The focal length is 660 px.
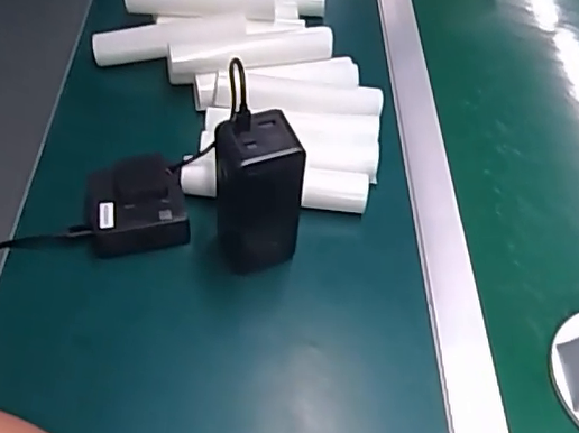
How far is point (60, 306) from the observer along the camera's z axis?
0.535m

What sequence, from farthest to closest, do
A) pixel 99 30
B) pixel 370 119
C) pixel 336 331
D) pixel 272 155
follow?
pixel 99 30 > pixel 370 119 > pixel 336 331 > pixel 272 155

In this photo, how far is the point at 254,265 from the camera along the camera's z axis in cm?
54.2

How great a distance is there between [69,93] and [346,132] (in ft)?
0.964

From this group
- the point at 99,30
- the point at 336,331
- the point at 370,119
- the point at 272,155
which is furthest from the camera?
the point at 99,30

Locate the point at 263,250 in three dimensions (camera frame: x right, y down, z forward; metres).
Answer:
(-0.022, 0.028, 0.539)

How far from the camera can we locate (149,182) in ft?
1.780

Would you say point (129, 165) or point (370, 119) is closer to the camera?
point (129, 165)

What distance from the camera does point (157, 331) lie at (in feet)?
1.744

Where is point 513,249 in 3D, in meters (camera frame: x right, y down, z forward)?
(0.200, 0.029, 0.598)

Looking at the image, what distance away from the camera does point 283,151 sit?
0.447 m

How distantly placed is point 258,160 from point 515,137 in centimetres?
35.6

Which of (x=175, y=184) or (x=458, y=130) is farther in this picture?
(x=458, y=130)

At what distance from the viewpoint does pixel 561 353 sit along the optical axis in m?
0.505

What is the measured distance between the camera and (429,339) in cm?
50.5

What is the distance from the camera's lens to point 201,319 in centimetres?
53.5

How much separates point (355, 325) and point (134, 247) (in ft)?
0.630

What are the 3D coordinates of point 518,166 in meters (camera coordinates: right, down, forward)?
(0.226, -0.049, 0.656)

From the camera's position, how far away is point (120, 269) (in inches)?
21.42

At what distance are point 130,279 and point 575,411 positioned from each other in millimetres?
352

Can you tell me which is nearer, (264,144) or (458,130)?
(264,144)

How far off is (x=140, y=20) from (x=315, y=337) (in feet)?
1.286

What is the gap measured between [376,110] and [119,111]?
267mm
